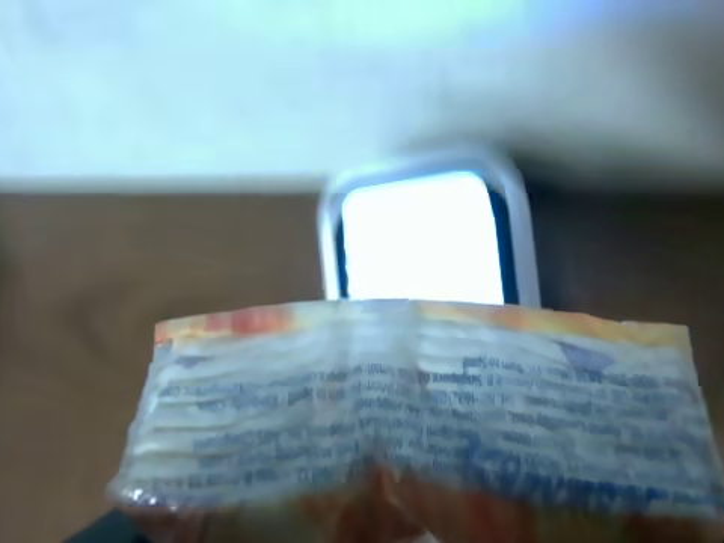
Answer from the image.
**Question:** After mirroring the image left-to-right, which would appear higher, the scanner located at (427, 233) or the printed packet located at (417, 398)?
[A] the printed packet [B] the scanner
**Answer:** B

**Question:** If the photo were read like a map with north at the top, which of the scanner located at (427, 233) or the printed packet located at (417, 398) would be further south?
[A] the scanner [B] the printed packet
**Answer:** B

